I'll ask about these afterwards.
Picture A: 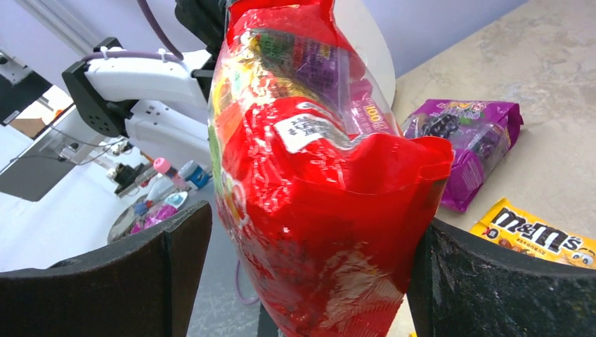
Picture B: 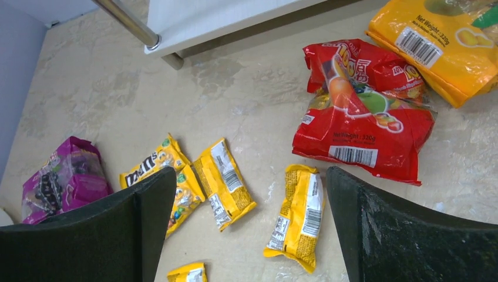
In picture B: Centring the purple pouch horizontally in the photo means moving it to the right.
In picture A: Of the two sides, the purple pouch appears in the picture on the right.
